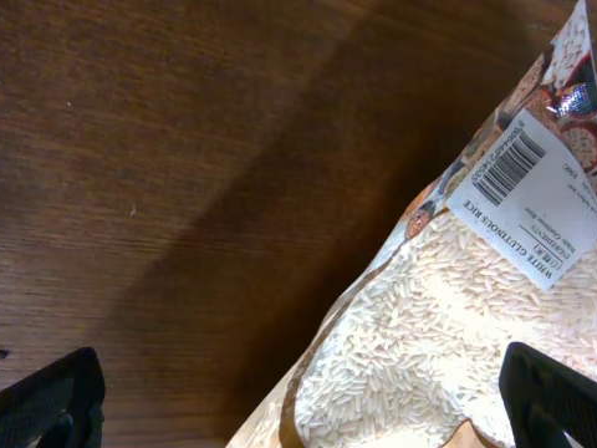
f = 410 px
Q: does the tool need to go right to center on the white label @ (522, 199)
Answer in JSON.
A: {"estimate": true}
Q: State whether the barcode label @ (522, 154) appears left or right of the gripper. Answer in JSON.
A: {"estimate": "right"}
